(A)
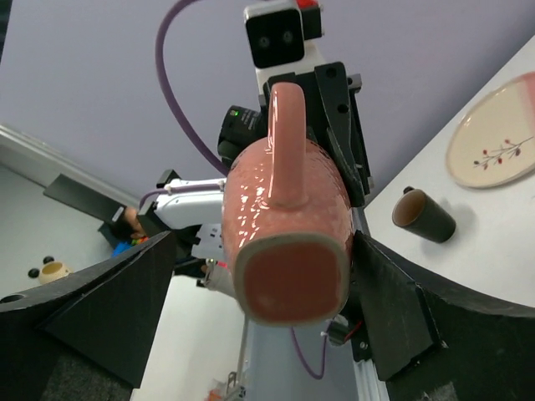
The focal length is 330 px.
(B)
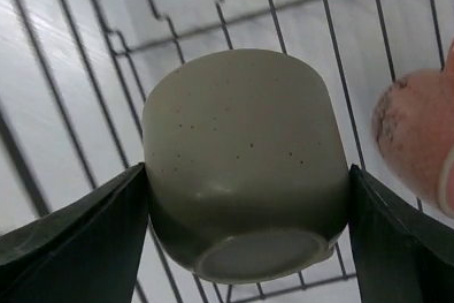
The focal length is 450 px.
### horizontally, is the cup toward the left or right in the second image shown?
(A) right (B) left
(A)

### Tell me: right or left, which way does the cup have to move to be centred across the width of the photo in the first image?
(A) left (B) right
(A)

